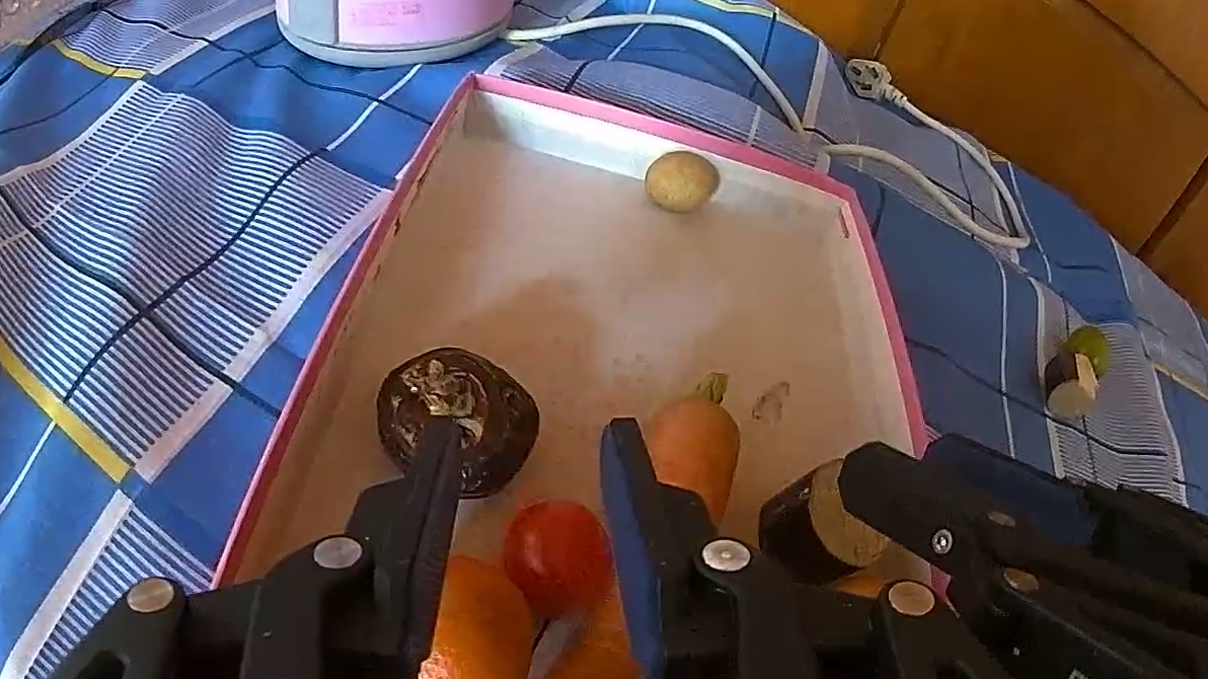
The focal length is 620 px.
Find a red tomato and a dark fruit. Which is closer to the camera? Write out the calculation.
Red tomato: at (557, 549), depth ≈ 13.8 cm
Dark fruit: at (456, 385), depth ≈ 16.2 cm
Comparison: 13.8 < 16.2
Closer: red tomato
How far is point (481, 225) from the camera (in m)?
0.24
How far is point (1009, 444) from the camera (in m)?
0.22
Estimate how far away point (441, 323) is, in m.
0.20
